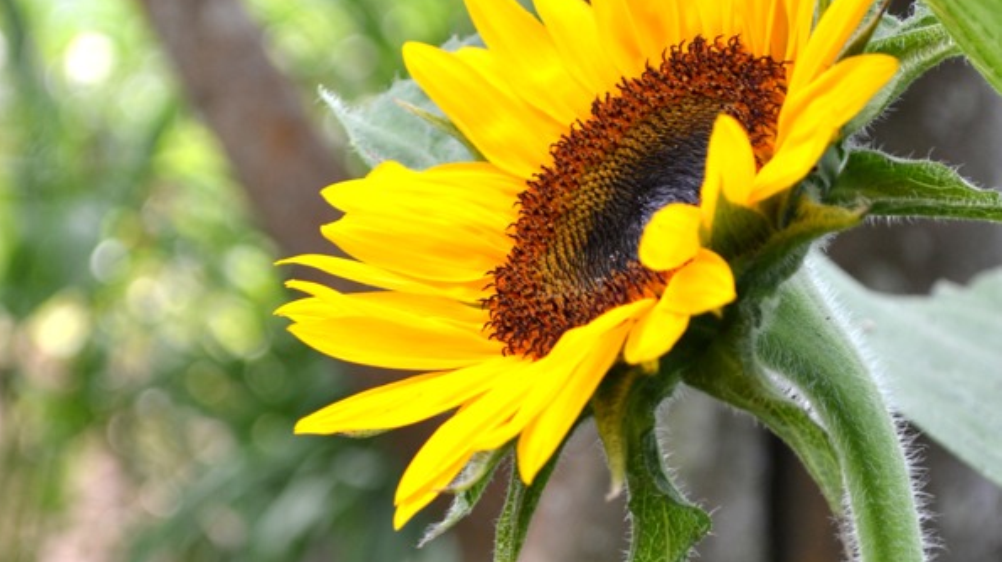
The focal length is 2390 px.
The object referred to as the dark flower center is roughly 6.4 centimeters long.
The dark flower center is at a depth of 40.9 centimeters.
